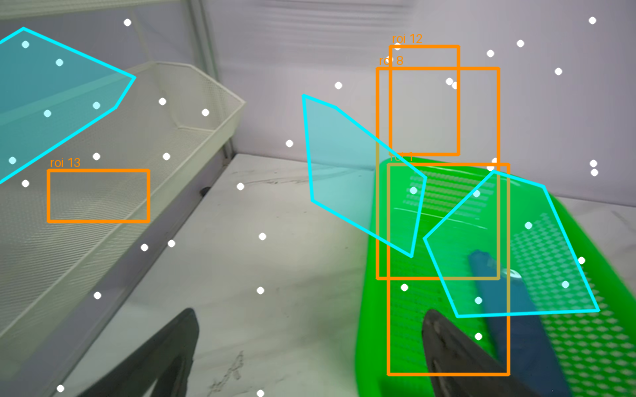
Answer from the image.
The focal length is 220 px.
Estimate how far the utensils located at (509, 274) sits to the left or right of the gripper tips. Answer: right: 0.299 metres
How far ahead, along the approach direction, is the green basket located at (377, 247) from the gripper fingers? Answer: 0.146 metres
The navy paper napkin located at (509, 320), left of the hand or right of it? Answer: right
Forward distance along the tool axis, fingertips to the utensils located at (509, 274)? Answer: 0.185 metres
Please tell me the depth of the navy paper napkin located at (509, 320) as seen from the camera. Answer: 0.287 metres
